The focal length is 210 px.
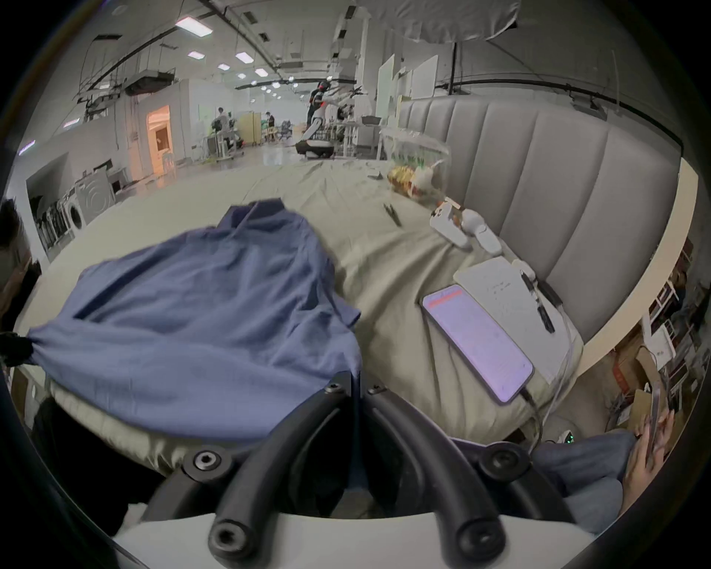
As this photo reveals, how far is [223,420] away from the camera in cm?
12.2

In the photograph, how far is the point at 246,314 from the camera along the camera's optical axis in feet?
0.67

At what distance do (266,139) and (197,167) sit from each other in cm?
241.8

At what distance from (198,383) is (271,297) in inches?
4.78

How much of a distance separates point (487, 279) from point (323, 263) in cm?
25.5

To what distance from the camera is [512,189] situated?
1.148 ft

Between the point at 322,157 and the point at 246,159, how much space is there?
1.99 metres

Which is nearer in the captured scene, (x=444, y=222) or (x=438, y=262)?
(x=438, y=262)

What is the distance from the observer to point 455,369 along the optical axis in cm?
19.2

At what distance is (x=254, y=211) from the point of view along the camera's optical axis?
35.0 cm

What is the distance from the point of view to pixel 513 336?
0.21m

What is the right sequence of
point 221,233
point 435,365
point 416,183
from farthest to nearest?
1. point 416,183
2. point 221,233
3. point 435,365

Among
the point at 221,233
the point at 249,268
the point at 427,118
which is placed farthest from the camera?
the point at 427,118

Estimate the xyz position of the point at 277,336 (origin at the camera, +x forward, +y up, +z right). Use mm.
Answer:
(194, -51, -77)

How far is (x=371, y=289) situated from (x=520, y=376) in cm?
21.4

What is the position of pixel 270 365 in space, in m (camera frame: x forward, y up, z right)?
(0.168, -0.071, -0.076)

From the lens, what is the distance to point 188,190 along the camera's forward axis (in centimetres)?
60.0

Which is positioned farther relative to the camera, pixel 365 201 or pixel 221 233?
pixel 365 201

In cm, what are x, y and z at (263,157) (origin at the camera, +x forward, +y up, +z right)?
(384.0, 281.8, -204.2)

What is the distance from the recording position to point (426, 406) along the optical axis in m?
0.16

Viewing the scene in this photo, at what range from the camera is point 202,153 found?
436.0cm

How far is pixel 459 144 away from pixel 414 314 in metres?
0.56

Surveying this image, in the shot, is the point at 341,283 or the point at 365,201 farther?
the point at 365,201
